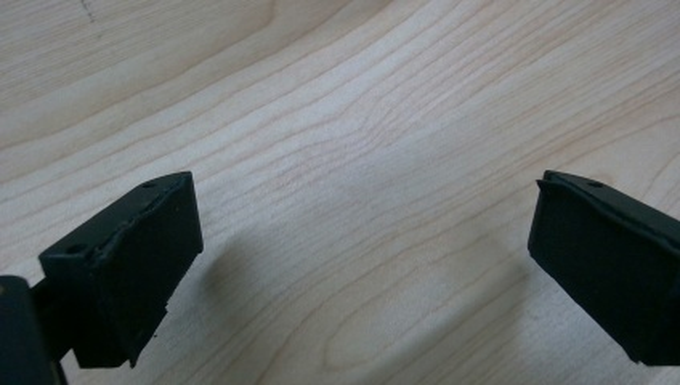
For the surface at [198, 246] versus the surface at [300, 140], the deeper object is the surface at [300, 140].
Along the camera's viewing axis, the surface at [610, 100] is 12.6 centimetres out.
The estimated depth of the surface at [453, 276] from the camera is 10.1 centimetres.
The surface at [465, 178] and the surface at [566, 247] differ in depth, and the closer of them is the surface at [566, 247].
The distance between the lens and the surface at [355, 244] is 10.5 centimetres.
